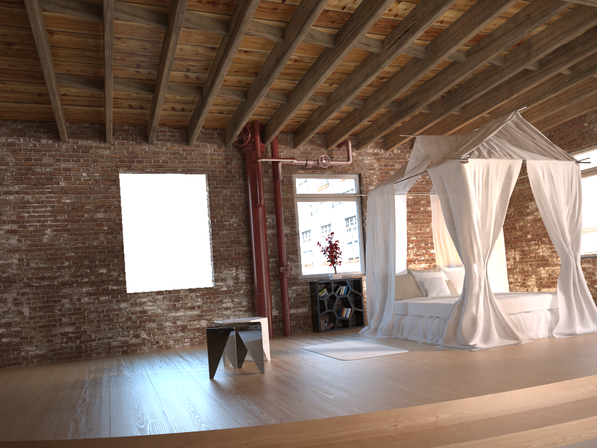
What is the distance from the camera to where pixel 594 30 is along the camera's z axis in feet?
19.9

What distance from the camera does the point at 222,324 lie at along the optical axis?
210 inches

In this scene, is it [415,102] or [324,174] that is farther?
[324,174]

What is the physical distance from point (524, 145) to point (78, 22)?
5236 millimetres

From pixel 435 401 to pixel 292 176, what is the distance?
5.85 m

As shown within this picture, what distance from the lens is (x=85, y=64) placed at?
6.08 m

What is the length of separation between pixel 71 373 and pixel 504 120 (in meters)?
5.82

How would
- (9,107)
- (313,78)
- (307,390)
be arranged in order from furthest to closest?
(9,107)
(313,78)
(307,390)

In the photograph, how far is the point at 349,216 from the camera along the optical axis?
30.1ft

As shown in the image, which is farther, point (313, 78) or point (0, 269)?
point (0, 269)

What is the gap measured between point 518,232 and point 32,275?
816 cm

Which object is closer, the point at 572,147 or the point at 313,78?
the point at 313,78

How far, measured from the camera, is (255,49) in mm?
6019

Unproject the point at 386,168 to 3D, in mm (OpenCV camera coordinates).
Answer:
(1597, -995, 9439)

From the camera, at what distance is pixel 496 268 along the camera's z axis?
7728 mm

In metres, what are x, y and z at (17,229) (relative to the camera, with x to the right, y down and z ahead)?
(-3.84, 0.08, 7.33)

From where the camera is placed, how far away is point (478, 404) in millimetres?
3429

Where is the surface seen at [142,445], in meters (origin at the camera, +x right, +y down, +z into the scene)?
(-0.97, 1.39, 3.18)

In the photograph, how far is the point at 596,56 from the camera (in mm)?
6693

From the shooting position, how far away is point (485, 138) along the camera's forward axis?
590 cm

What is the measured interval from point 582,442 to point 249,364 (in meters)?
3.41

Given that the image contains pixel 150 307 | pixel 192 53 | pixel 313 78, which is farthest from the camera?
pixel 150 307

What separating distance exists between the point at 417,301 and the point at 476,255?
1.41 m
